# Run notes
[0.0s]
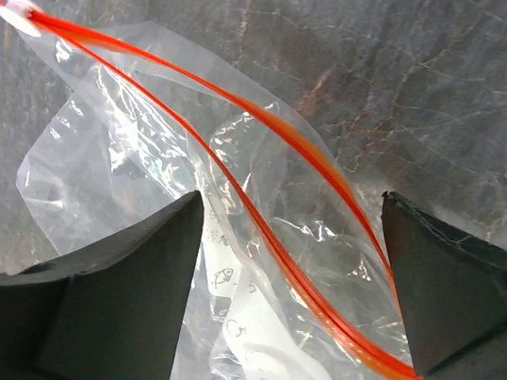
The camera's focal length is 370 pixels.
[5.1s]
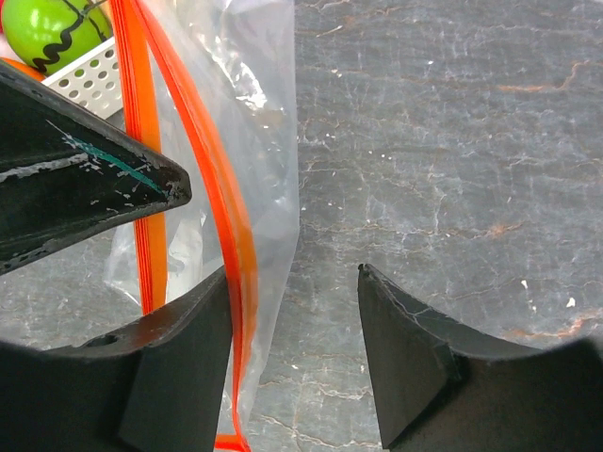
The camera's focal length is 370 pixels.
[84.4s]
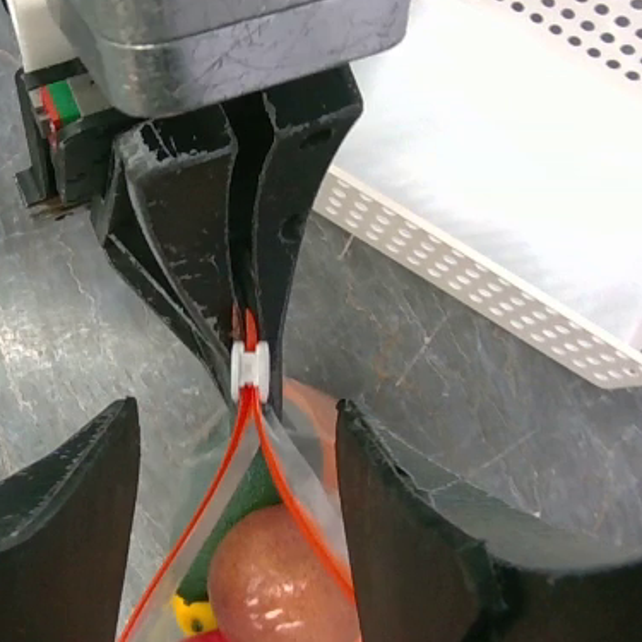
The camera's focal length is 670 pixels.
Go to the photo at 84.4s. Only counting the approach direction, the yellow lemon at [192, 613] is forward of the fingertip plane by 1.3cm.
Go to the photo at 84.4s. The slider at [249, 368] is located 3.3cm from the end effector's fingertips.
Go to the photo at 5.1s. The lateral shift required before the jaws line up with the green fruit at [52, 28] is 20.7cm to the left.
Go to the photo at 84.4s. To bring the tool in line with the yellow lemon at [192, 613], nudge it left.
